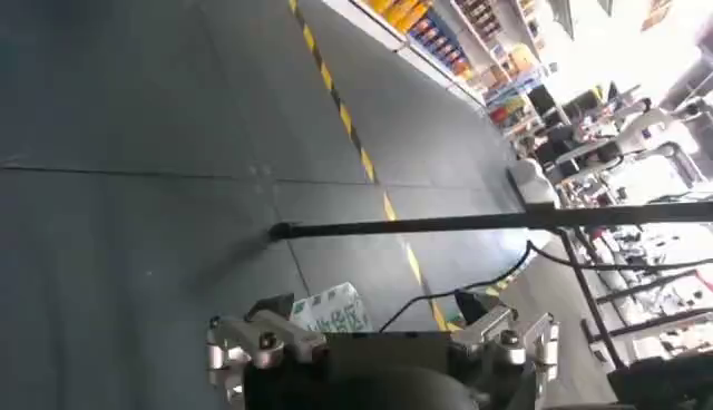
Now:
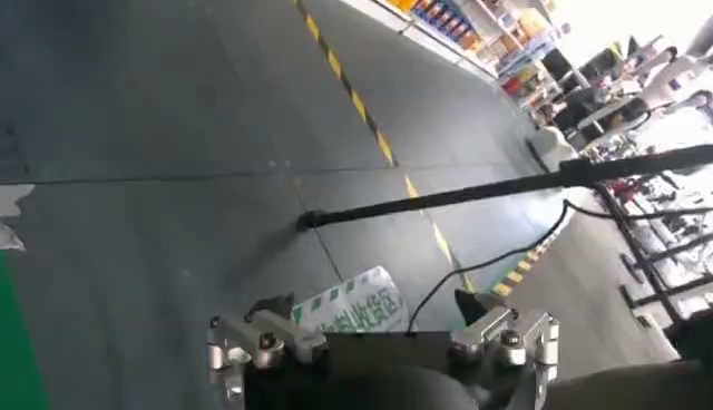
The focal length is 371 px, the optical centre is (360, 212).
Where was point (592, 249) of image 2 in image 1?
[558, 281]
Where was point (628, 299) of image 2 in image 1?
[588, 333]
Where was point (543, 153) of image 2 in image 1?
[521, 183]
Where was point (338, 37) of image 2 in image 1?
[333, 51]
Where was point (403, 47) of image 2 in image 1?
[397, 66]
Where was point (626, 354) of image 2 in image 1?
[580, 389]
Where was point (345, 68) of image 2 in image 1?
[336, 81]
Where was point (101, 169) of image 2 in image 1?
[72, 160]
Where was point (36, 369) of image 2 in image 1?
out of view
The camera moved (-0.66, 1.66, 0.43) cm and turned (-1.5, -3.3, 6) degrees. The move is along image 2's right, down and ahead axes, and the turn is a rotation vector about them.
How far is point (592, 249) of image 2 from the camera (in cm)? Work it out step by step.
Same point in image 1: (558, 281)
Lens distortion: small
Without the rotation = (558, 281) rotated by (1.5, 3.3, -6) degrees = (591, 250)
Parallax in x = 591 − 592 = -1 px, too small to triangulate
Estimated depth ≈ 307.1 cm
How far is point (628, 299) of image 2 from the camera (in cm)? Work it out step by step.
Same point in image 1: (588, 333)
Lens distortion: small
Without the rotation = (588, 333) rotated by (1.5, 3.3, -6) degrees = (628, 301)
Parallax in y = 301 − 299 = 2 px, too small to triangulate
Estimated depth ≈ 289.9 cm
